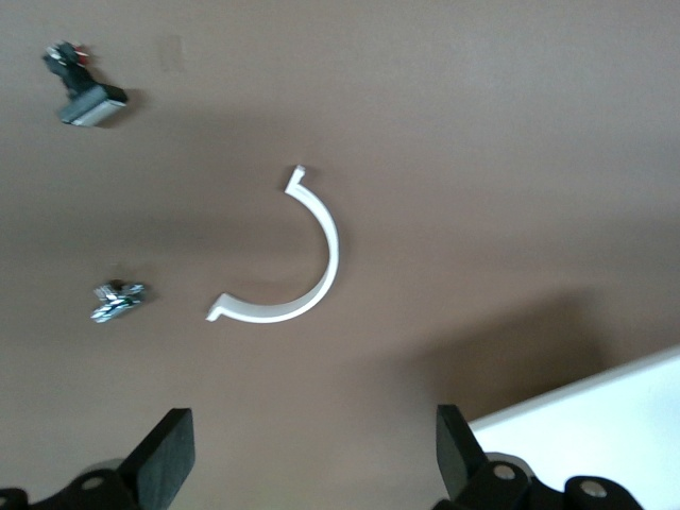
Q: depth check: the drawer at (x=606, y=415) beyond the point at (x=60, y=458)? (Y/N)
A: N
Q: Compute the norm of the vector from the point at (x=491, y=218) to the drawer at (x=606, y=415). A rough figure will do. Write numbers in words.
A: twenty-one centimetres
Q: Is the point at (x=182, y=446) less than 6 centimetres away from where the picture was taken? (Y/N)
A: N
